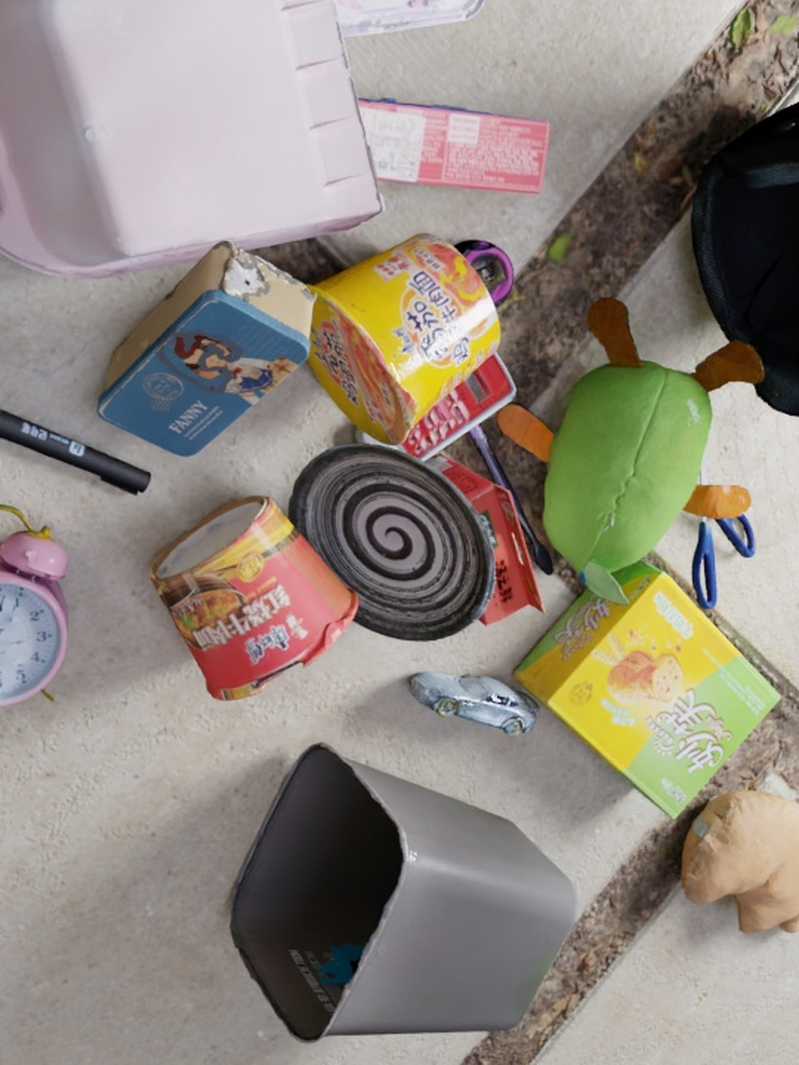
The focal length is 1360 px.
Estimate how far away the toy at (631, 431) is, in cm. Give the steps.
Edges: (614, 297), (616, 604)
True span parallel to the image plane: about 25.7 cm
Span in pixels = sqrt((616 - 614)^2 + (604 - 297)^2) = 307 px
Distance from the camera = focal length * true span / span in pixels = 1360 * 25.7 / 307 = 113.9 cm
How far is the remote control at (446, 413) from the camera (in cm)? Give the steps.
Edges: (361, 441), (503, 360)
True span parallel to the image plane: about 13.4 cm
Span in pixels = sqrt((503 - 361)^2 + (441 - 360)^2) = 163 px
Distance from the camera = focal length * true span / span in pixels = 1360 * 13.4 / 163 = 111.8 cm
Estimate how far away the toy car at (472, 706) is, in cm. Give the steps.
Edges: (408, 679), (536, 716)
True span parallel to the image plane: about 11.7 cm
Span in pixels = sqrt((536 - 408)^2 + (716 - 679)^2) = 133 px
Distance from the camera = focal length * true span / span in pixels = 1360 * 11.7 / 133 = 119.6 cm
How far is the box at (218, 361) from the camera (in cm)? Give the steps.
Edges: (287, 273), (130, 433)
True span parallel to the image plane: about 15.8 cm
Span in pixels = sqrt((287 - 130)^2 + (433 - 273)^2) = 224 px
Distance from the camera = focal length * true span / span in pixels = 1360 * 15.8 / 224 = 95.9 cm
